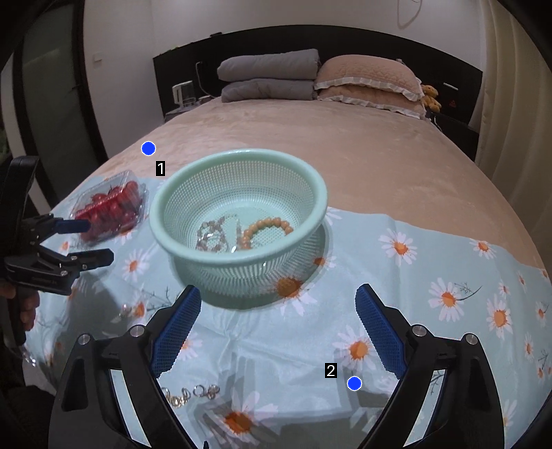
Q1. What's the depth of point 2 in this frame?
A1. 6 inches

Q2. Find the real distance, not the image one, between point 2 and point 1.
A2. 33 inches

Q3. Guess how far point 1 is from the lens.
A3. 25 inches

